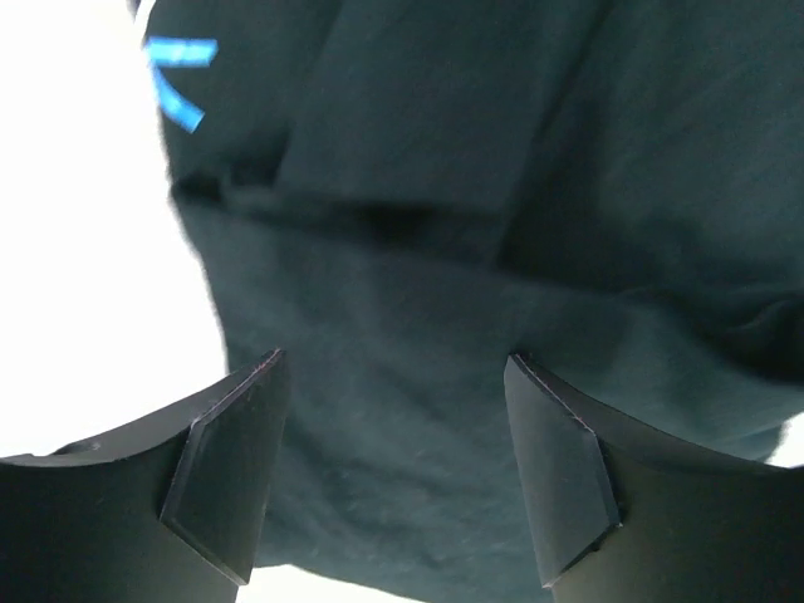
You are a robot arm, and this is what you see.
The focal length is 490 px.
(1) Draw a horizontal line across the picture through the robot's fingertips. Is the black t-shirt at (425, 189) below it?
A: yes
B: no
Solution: B: no
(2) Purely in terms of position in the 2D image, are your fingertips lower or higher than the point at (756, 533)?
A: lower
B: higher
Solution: B: higher
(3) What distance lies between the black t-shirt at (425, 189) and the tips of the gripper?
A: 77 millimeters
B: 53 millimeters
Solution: B: 53 millimeters
